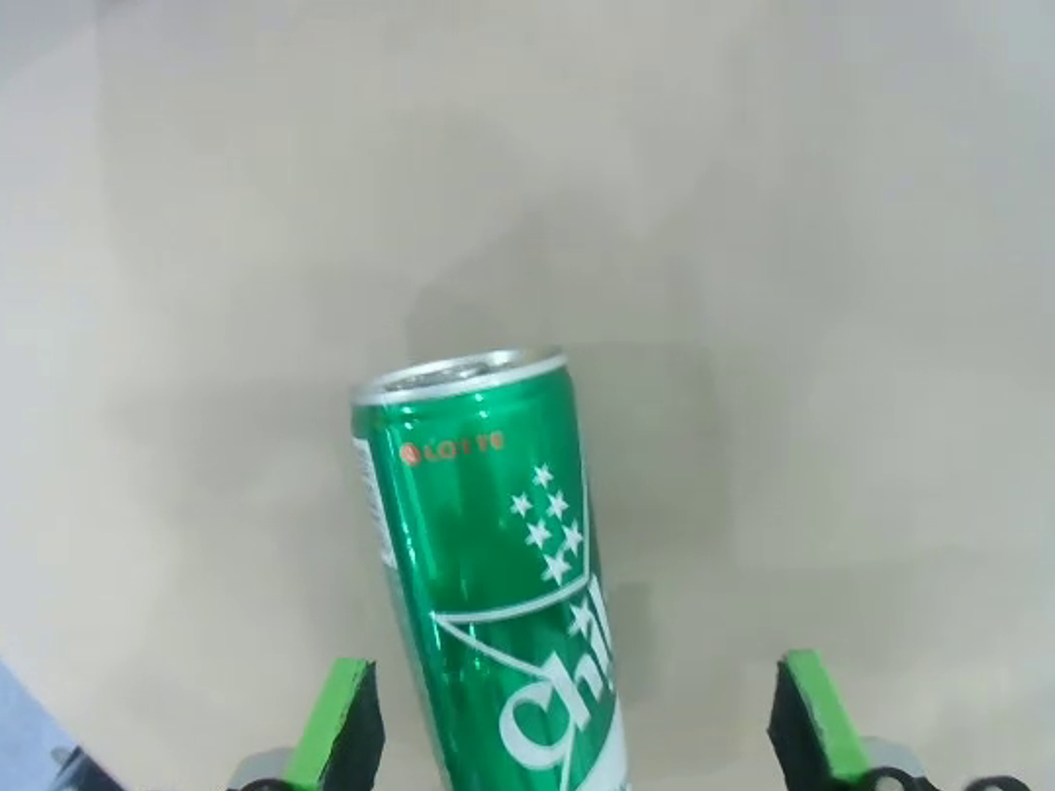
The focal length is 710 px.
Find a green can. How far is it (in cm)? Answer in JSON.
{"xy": [490, 590], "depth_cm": 15.0}
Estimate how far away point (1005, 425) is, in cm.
17.8
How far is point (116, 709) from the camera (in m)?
0.224
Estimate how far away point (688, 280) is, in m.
0.172
